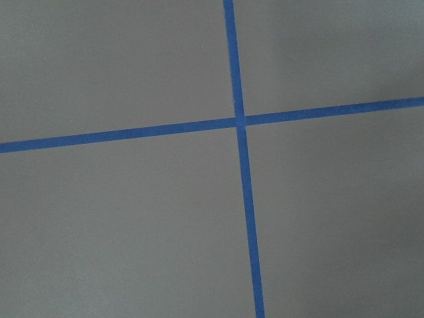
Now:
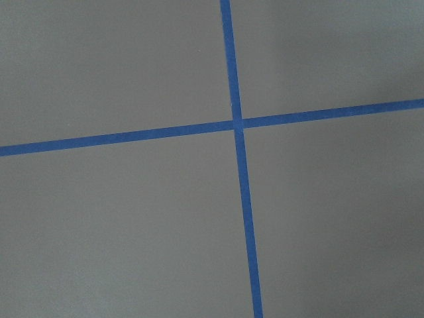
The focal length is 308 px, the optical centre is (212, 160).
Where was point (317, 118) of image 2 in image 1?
[319, 116]
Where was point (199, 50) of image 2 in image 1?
[201, 47]
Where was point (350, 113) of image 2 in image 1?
[353, 111]
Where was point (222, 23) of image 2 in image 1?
[225, 20]
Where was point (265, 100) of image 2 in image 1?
[268, 97]
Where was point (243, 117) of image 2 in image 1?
[245, 114]
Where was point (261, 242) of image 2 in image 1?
[263, 240]
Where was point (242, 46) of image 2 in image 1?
[244, 43]
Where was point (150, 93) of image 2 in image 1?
[152, 89]
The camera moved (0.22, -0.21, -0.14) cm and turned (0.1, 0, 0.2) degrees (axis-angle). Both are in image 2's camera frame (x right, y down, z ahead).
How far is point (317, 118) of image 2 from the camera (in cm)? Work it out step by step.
Same point in image 1: (319, 116)
Lens distortion: small
With the camera's turn undone = (319, 116) rotated by (-0.1, 0, -0.2) degrees = (319, 116)
Disparity in x = 319 − 317 = 2 px, too small to triangulate
Depth ≈ 32.7 cm
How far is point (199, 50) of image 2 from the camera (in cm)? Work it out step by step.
Same point in image 1: (201, 47)
Lens distortion: small
With the camera's turn undone = (201, 47) rotated by (-0.1, 0, -0.2) degrees = (201, 48)
Disparity in x = 201 − 199 = 2 px, too small to triangulate
Depth ≈ 31.6 cm
